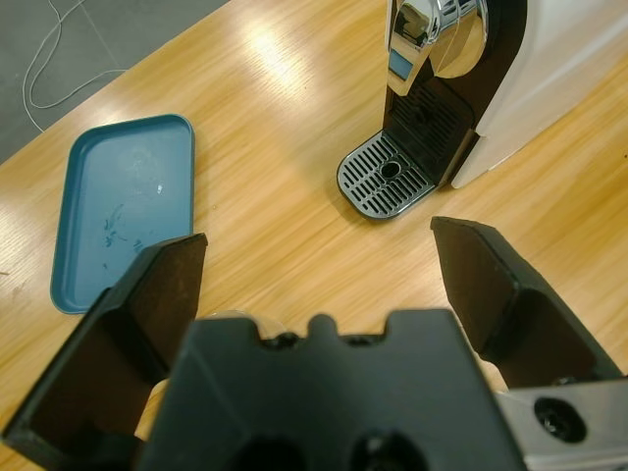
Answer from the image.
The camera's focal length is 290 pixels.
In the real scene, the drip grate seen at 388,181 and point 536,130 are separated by 0.153 m, point to point.
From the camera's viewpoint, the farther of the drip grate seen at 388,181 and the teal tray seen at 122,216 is the teal tray.
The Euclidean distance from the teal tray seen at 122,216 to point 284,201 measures 0.201 m.
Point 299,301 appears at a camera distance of 0.302 m.
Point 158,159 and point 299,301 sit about 0.254 m from each other.
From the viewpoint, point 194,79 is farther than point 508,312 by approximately 0.312 m.
